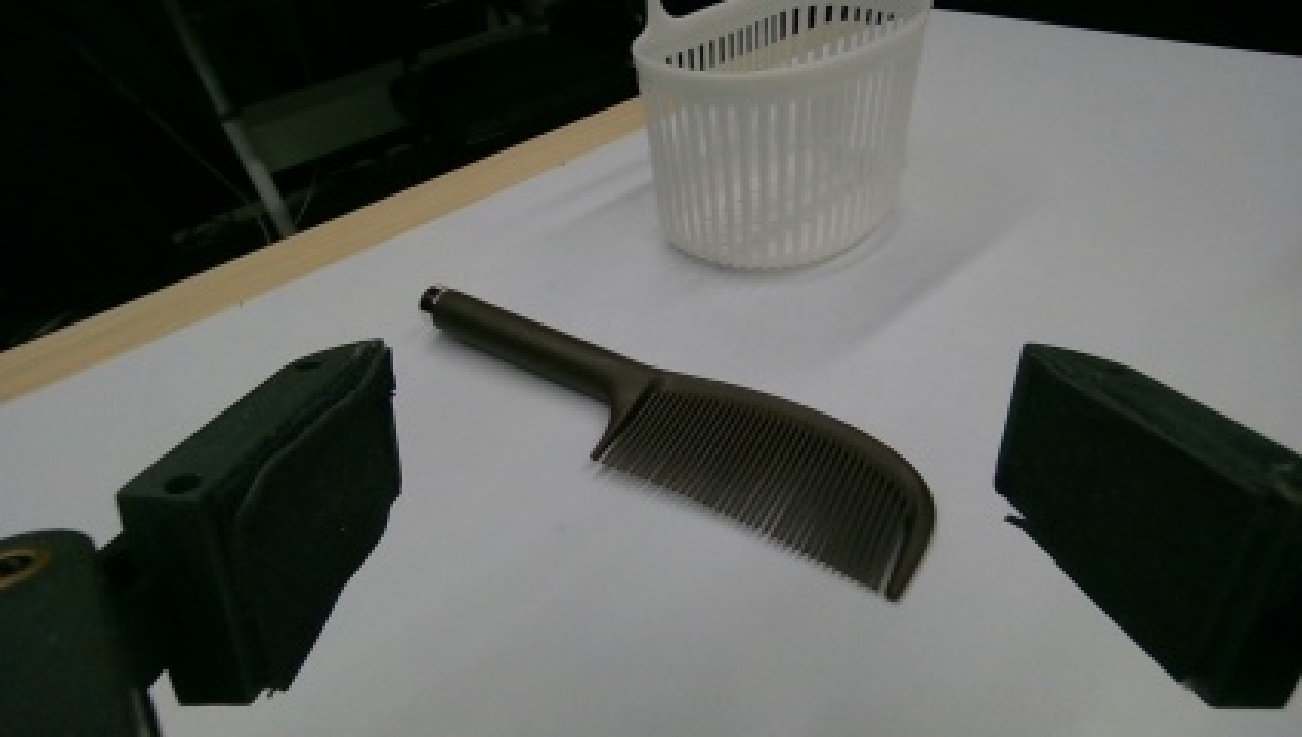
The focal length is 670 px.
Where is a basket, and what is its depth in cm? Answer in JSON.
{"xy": [775, 78], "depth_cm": 23.5}
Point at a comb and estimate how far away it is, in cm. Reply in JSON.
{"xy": [726, 443], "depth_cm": 22.3}
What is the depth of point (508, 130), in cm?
113.0
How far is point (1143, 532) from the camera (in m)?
0.071
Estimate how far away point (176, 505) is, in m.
0.060
